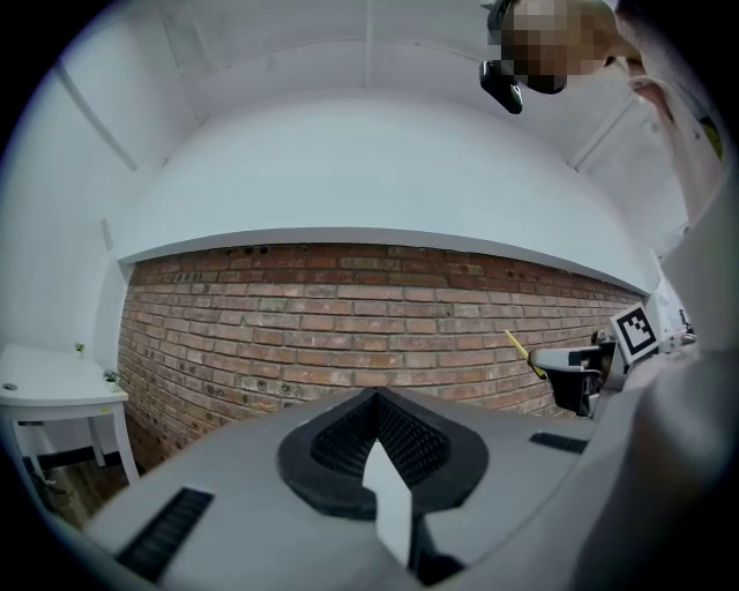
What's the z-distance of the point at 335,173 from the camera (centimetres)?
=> approx. 59.0 centimetres
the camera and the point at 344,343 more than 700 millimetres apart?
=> no
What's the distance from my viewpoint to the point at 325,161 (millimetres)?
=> approx. 612 millimetres
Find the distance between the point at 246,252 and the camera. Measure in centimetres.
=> approx. 64.8 centimetres
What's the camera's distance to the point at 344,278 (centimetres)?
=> approx. 62.9 centimetres
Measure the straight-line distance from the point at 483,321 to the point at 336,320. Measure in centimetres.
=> approx. 55.1 centimetres
